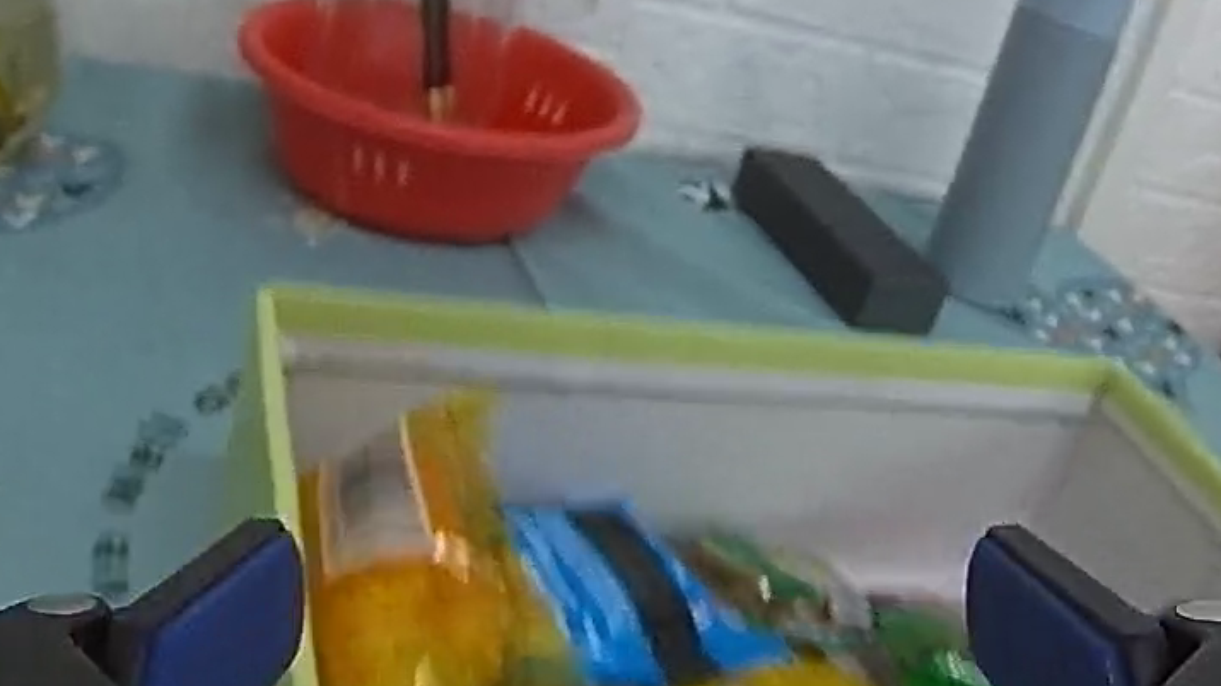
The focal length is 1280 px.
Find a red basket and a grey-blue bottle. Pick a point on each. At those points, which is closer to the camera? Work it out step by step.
Red basket: pixel (386, 169), depth ≈ 52.1 cm
Grey-blue bottle: pixel (1061, 38), depth ≈ 61.7 cm
Comparison: 52.1 < 61.7
Answer: red basket
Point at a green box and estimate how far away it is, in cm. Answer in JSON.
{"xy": [871, 454], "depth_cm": 39.3}
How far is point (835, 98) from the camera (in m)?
0.759
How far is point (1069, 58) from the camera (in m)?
0.620
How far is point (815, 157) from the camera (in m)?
0.774
